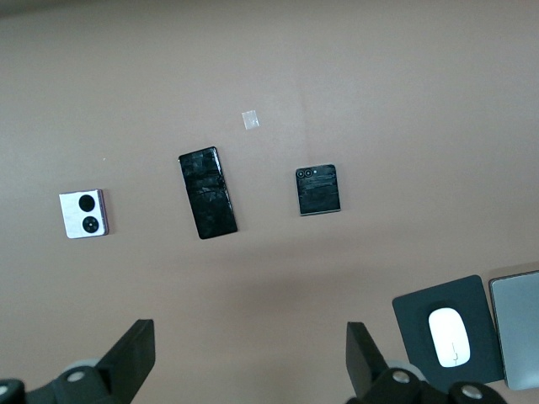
Q1. Can you estimate how wide the black phone @ (x=210, y=202) actually is?
A1. ~7.0 centimetres

Q2. How long do you think the black phone @ (x=210, y=202) is?
A2. ~15.6 centimetres

Q3. At what distance from the camera does the black phone @ (x=210, y=202) appear?
A3. ~58.4 centimetres

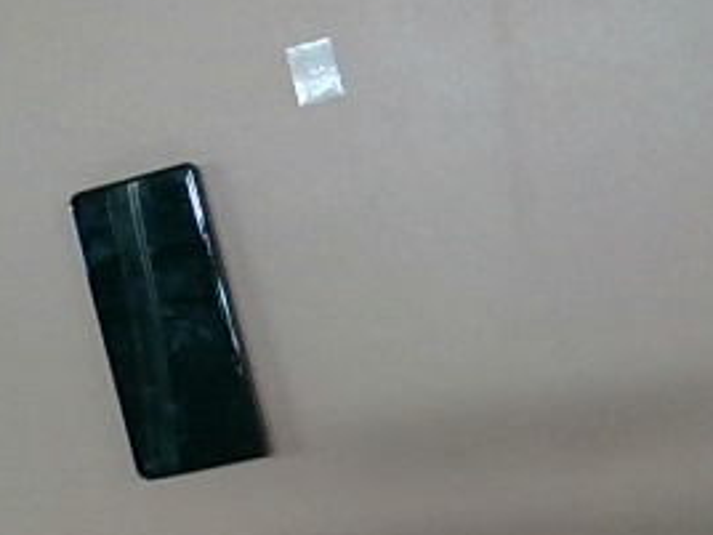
Q4. At what distance from the camera does the black phone @ (x=144, y=230) appear?
A4. ~53.3 centimetres

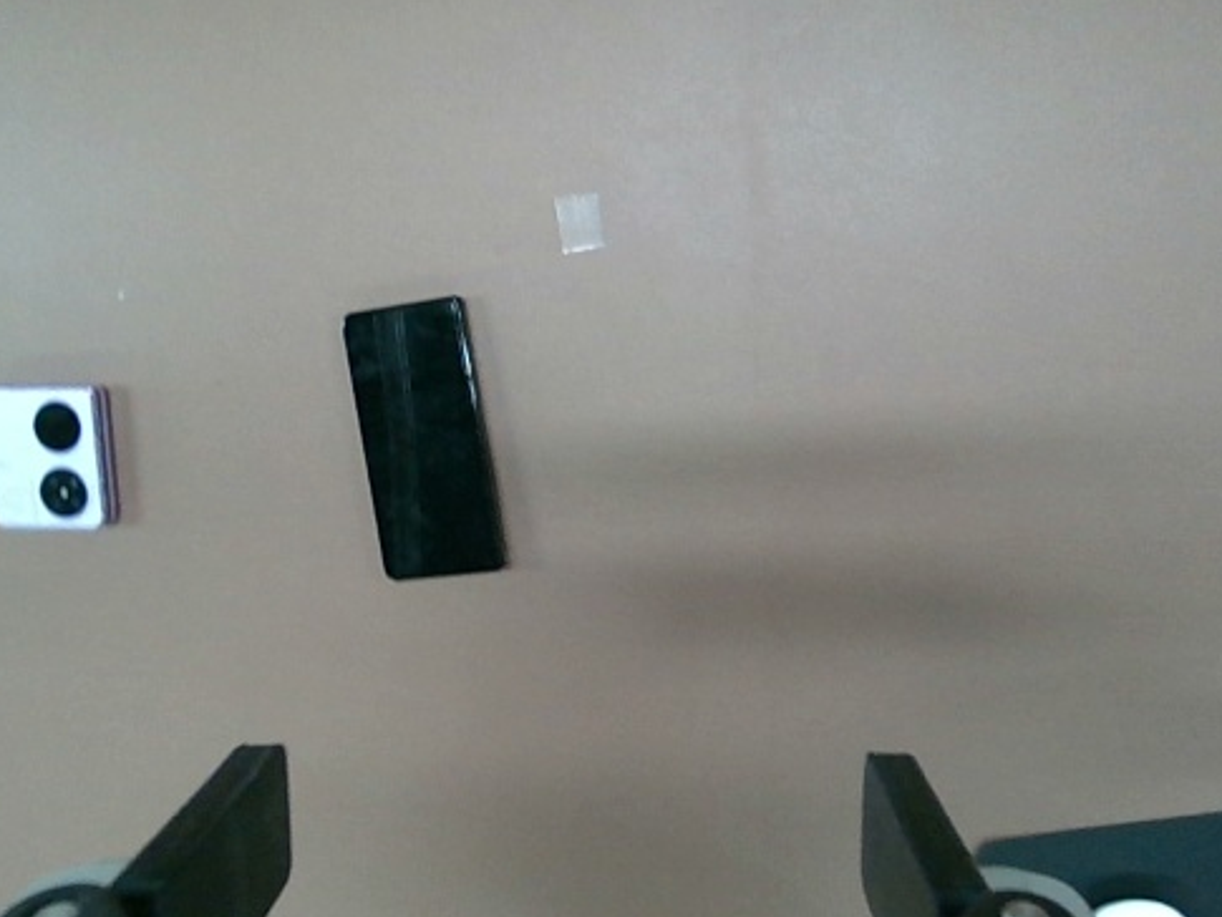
Q5. At what distance from the camera does the black phone @ (x=411, y=356) appear?
A5. ~54.5 centimetres

